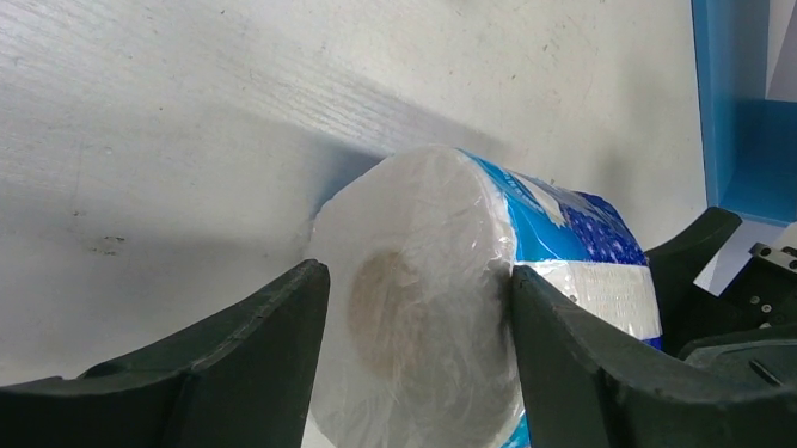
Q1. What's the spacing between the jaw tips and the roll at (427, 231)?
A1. Estimated at 13 millimeters.

